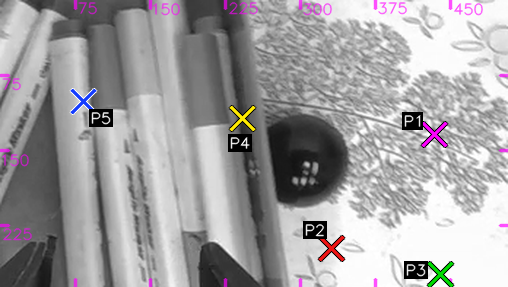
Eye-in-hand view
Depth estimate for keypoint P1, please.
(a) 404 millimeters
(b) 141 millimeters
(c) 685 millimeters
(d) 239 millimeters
d
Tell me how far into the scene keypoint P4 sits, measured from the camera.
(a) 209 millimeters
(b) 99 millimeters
a
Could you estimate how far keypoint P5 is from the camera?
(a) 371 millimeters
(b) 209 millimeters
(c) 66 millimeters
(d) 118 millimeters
b
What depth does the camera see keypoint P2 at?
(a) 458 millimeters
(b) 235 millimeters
b
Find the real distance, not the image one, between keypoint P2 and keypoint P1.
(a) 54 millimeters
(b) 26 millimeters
a
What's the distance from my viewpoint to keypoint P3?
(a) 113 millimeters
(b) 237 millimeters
b
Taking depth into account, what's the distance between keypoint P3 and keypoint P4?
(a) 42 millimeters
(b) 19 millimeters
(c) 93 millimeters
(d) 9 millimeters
c
